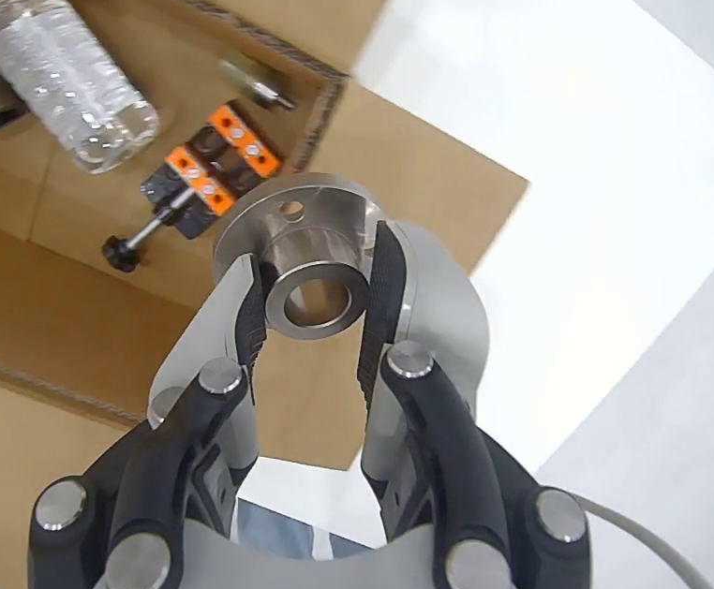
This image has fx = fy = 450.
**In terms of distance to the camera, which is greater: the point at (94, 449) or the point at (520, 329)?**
The point at (520, 329).

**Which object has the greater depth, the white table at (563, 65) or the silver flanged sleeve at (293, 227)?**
The white table.

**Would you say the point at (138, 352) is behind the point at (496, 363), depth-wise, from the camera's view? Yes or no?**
No.

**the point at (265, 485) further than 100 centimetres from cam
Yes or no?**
No.

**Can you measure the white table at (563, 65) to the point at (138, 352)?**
39.6 centimetres.

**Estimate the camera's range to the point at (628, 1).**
33.5 centimetres.

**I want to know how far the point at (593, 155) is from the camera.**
39.0 centimetres.

